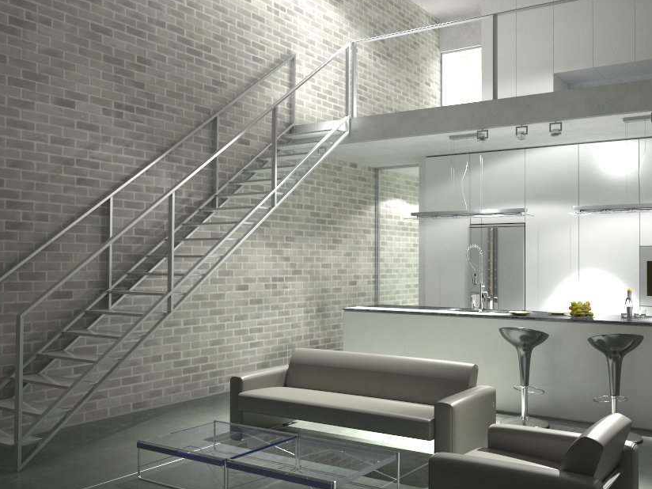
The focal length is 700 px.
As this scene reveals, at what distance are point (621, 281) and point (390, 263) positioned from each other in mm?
3585

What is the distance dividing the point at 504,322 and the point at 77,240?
4.23 metres

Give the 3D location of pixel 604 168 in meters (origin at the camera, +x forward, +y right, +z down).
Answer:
(8.36, 3.35, -0.91)

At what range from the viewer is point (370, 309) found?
26.2 ft

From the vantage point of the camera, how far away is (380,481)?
4849 mm

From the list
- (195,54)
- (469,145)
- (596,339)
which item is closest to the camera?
(596,339)

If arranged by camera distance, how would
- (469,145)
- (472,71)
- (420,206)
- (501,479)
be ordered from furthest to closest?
(472,71) → (420,206) → (469,145) → (501,479)

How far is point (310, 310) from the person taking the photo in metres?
9.53

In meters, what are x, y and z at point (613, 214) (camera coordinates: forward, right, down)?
(8.29, 3.44, -0.35)

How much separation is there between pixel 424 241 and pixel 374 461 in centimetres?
560

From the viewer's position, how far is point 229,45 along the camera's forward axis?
8.27m

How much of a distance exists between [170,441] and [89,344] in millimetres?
2136

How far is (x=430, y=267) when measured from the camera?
9.66m

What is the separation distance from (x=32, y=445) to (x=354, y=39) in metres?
7.23

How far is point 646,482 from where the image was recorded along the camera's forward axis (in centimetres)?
481

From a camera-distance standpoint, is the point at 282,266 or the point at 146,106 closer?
the point at 146,106

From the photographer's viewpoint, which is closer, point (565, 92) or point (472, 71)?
point (565, 92)

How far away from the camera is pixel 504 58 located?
37.2 ft

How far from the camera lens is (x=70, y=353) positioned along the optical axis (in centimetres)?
617

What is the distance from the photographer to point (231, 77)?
8293 millimetres

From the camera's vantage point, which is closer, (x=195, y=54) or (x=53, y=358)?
(x=53, y=358)

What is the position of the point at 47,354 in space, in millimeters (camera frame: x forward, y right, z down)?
(6066, -2374, 943)

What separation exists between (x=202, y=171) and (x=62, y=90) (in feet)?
6.05
